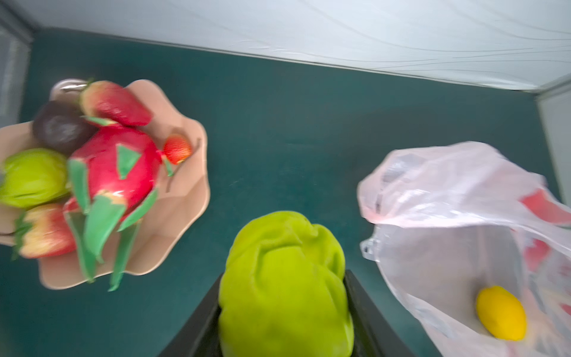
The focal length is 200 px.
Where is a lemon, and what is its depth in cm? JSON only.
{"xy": [500, 310], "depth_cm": 36.9}
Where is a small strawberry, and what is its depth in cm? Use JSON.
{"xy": [177, 149], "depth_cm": 27.6}
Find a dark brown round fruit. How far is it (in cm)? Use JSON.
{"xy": [60, 129], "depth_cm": 23.3}
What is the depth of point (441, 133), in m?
0.455
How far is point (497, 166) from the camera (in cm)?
29.9
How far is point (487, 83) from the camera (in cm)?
51.4
